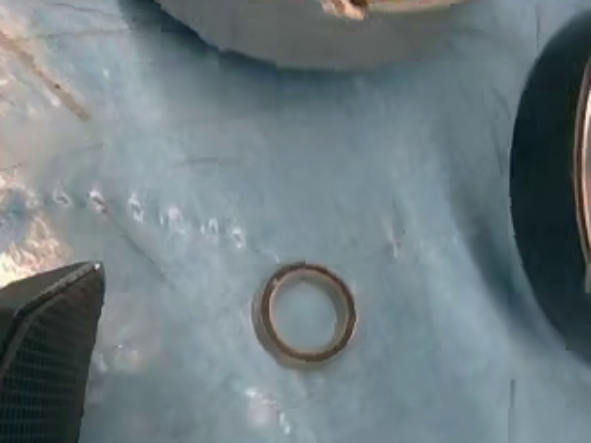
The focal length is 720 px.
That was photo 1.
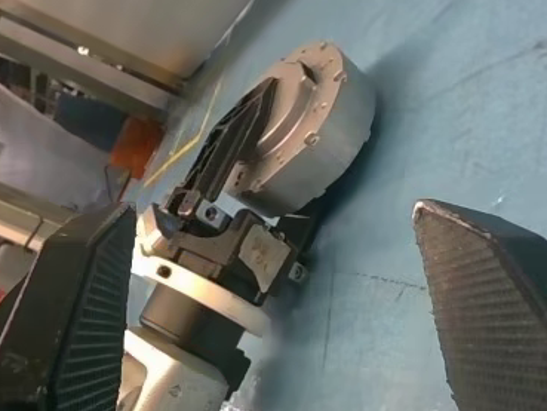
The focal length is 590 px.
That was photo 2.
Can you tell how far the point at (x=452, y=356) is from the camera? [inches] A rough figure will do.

4 in.

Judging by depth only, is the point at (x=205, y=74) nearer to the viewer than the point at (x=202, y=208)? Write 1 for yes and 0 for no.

0

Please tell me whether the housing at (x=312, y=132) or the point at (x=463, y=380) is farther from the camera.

The housing at (x=312, y=132).

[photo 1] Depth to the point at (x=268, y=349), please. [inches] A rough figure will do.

5 in.

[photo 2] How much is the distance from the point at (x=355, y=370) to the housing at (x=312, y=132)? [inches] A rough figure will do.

4 in.

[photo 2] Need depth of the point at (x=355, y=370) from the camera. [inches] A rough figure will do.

10 in.

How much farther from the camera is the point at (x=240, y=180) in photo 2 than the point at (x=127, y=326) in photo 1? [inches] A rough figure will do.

7 in.

